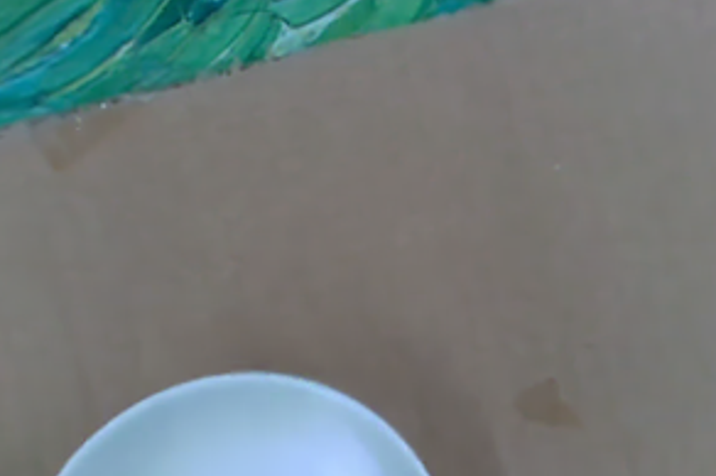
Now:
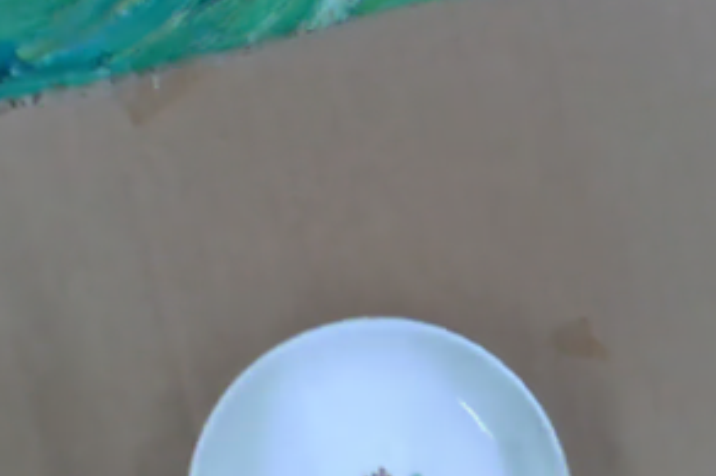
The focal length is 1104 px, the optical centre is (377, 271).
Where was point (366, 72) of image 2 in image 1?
[325, 109]
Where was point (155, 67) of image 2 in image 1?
[94, 105]
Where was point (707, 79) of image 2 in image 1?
[694, 119]
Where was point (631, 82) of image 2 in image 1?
[611, 121]
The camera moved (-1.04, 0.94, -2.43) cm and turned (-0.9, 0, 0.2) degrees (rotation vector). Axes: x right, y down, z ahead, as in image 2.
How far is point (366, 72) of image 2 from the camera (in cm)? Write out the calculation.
In image 1: (325, 109)
Lens distortion: small
Corrected for the turn = (325, 109) rotated by (0.9, 0, -0.2) degrees = (324, 91)
Shift in x = 324 - 366 = -42 px
Pixels from centre = 324 - 377 = -53 px
Depth = (focal length * move right - pixels from centre * move ahead) / shift = (1104 * (-1.04) - (-53) * (-2.43)) / (-42) = (-1148.16 - 128.79) / (-42) = -1276.95 / (-42) = 30.4 cm
